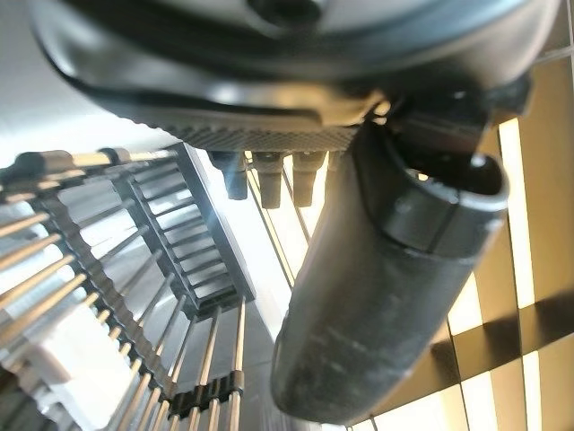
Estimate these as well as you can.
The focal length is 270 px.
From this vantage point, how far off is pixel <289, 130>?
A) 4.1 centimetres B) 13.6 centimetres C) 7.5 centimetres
C
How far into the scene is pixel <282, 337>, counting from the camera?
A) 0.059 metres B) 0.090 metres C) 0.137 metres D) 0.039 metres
B
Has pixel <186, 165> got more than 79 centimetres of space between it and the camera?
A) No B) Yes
A
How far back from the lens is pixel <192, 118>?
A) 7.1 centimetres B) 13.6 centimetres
A
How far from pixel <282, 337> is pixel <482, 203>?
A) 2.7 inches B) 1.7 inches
A
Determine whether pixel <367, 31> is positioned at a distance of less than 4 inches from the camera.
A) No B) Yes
B
